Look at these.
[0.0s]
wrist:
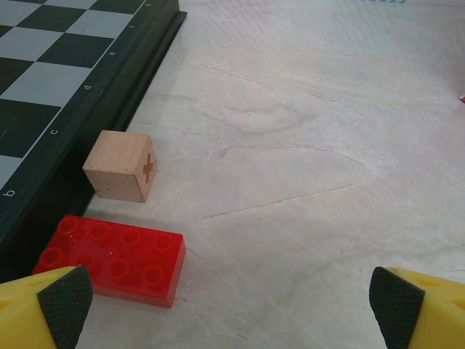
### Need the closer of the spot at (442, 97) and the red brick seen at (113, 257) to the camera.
red brick seen at (113, 257)

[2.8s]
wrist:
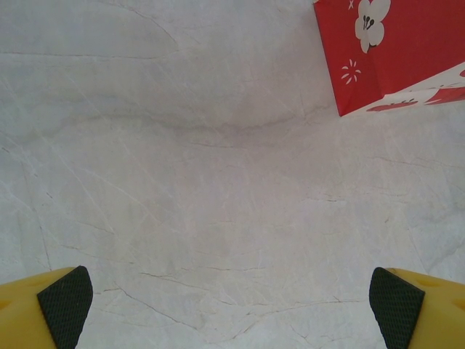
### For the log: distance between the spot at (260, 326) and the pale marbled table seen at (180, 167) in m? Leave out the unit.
0.13

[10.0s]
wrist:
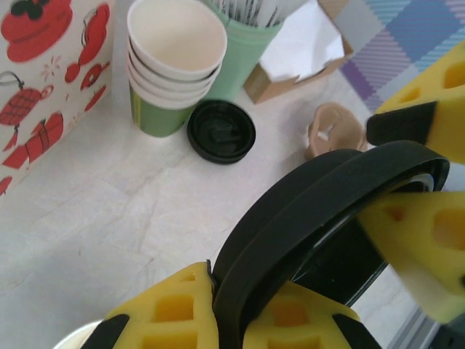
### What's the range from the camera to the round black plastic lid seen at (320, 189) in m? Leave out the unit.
0.06

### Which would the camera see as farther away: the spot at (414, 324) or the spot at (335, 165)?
spot at (414, 324)

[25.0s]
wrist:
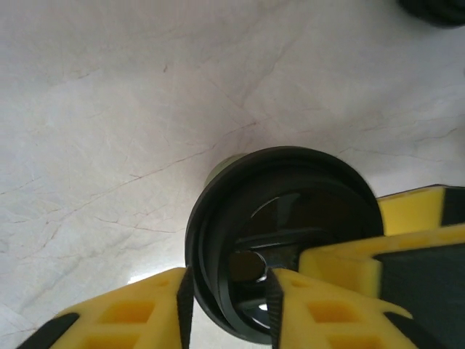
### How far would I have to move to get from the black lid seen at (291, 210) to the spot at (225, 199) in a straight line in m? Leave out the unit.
0.03

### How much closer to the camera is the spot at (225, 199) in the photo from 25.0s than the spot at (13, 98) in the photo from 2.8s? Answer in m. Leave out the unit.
0.07

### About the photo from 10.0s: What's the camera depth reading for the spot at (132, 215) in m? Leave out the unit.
0.33

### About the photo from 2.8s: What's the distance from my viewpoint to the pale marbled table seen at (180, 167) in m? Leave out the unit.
0.21

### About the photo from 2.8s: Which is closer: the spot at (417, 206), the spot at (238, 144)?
spot at (238, 144)

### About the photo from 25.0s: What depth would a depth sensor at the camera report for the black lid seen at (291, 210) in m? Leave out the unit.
0.11

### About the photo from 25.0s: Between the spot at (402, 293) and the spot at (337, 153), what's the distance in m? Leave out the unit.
0.17

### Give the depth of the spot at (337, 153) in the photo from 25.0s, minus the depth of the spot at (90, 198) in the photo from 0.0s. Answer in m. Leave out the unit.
0.06

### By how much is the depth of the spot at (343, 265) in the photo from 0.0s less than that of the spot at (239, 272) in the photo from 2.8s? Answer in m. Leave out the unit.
0.05

